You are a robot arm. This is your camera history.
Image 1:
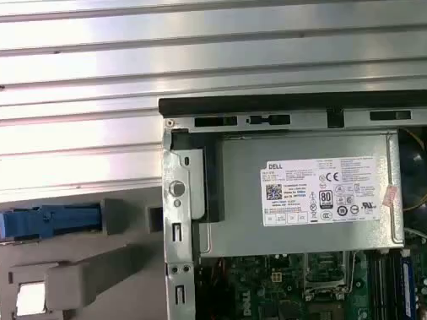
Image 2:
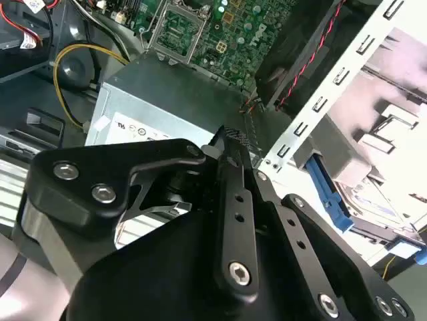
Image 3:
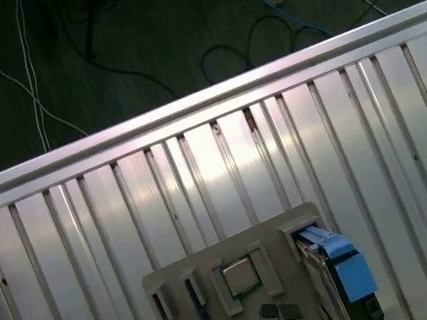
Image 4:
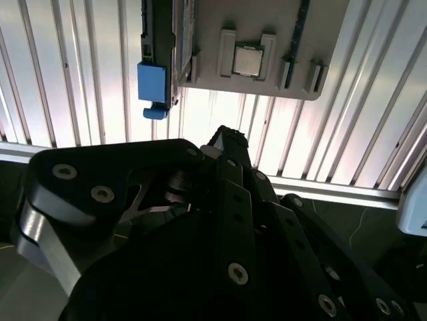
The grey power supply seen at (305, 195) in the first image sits 221 mm from the camera.
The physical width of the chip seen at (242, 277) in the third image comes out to 31 mm.
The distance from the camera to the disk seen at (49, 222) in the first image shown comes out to 250 mm.
